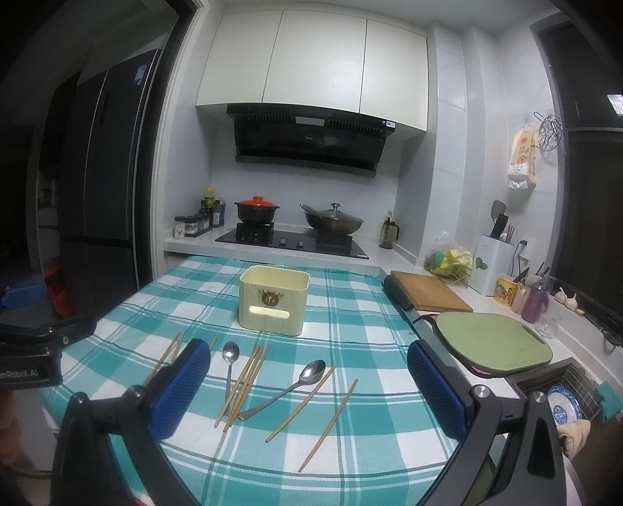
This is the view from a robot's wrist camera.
Between the spot at [212, 460] and the spot at [302, 125], the lens is nearest to the spot at [212, 460].
The extra depth of the spot at [460, 233] over the spot at [269, 310] is 18.5 inches.
Looking at the spot at [319, 90] and the spot at [238, 190], what sits nearer the lens is the spot at [319, 90].
The spot at [208, 186] sits 56.8 inches from the camera.
As the crow flies, the spot at [319, 90] to the spot at [238, 190] is 32.5 inches.
